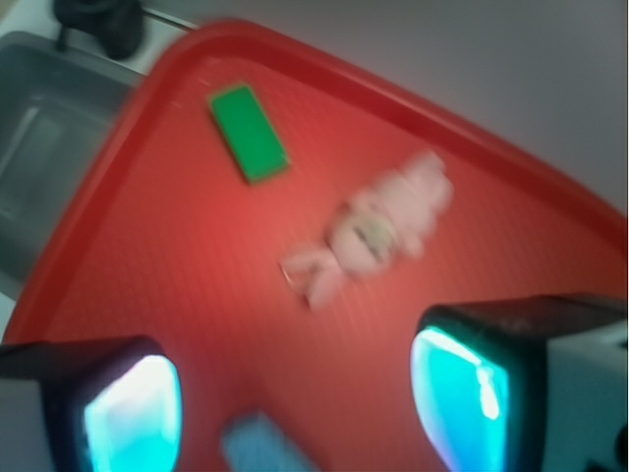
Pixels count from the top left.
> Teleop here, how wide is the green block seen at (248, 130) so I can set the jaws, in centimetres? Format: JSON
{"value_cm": 2.8}
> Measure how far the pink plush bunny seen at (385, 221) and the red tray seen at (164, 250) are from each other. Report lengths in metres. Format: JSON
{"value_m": 0.134}
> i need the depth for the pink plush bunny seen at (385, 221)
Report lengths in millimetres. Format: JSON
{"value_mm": 183}
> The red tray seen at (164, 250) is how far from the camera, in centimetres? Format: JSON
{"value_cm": 19.8}
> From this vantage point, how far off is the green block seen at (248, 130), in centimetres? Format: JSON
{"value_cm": 19.8}
